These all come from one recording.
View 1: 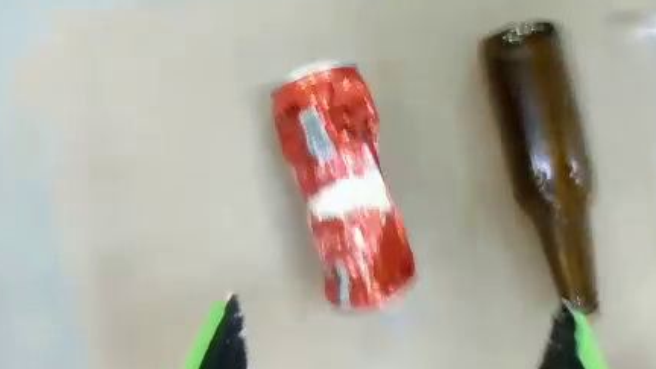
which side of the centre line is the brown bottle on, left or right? Right
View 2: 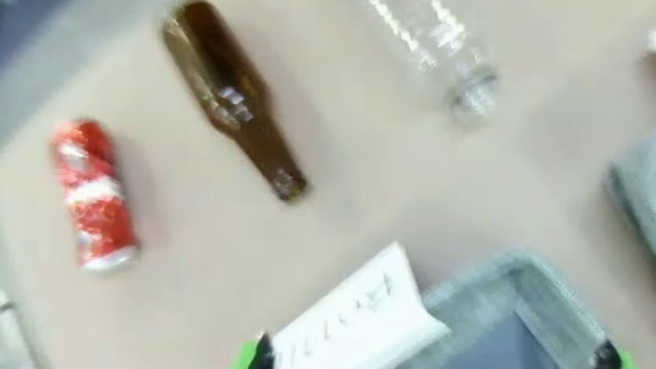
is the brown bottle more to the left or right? Left
